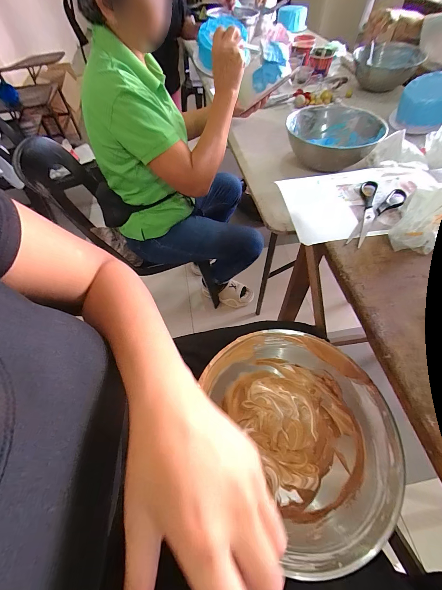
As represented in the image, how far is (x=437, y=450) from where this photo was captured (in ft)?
0.780

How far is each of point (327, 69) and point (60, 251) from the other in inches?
51.67

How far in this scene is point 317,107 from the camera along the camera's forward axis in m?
0.726

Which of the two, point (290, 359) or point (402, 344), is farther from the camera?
point (290, 359)

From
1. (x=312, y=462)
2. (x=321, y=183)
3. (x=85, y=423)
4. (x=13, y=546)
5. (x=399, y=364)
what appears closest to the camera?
(x=13, y=546)

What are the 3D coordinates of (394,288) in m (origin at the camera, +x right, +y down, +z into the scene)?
(0.228, -0.009, 0.336)

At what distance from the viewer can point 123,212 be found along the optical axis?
2.774ft

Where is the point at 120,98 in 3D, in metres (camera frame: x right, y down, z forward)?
(-0.217, -0.424, 0.555)

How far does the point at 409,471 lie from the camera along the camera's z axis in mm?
938

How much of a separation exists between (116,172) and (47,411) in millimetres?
719

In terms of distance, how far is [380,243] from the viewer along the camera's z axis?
37.9cm

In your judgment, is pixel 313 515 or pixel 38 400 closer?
pixel 38 400

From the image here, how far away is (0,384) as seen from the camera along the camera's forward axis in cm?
14.6

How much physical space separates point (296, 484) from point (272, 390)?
0.117m

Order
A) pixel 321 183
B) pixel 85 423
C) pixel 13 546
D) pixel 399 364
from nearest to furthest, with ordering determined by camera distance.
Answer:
pixel 13 546, pixel 85 423, pixel 399 364, pixel 321 183

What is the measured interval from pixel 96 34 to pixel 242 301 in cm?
100.2

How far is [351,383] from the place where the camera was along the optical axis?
358 millimetres

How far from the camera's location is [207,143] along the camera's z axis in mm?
646

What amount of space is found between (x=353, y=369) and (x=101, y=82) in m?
0.745

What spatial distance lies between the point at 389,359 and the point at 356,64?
130.8 cm

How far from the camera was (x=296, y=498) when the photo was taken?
316 mm

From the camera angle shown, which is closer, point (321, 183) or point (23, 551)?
point (23, 551)

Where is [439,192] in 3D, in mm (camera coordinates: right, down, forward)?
(313, -146, 368)
